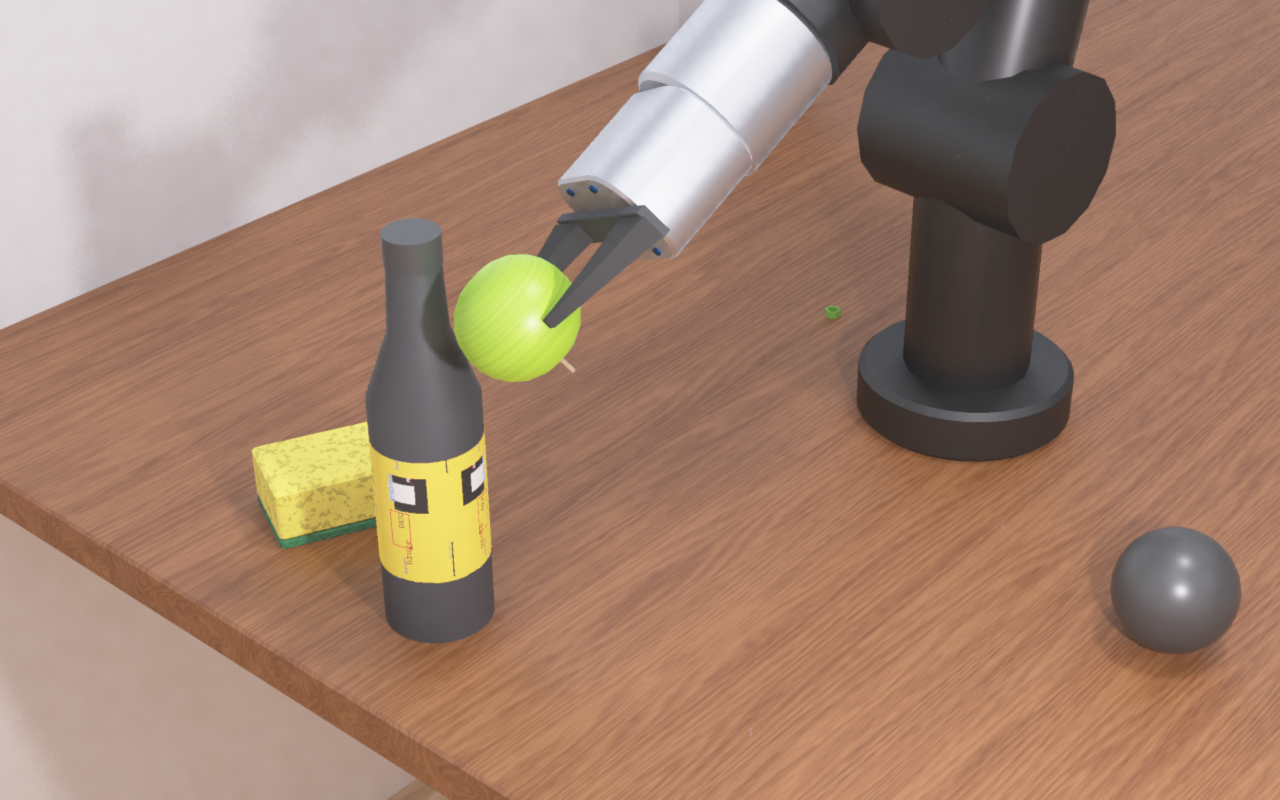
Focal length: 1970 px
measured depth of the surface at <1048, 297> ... 1388 millimetres
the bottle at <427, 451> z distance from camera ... 995 millimetres
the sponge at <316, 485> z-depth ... 1122 millimetres
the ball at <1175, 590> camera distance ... 1004 millimetres
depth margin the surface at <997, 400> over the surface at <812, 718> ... 199 millimetres
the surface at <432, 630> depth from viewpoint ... 1053 millimetres
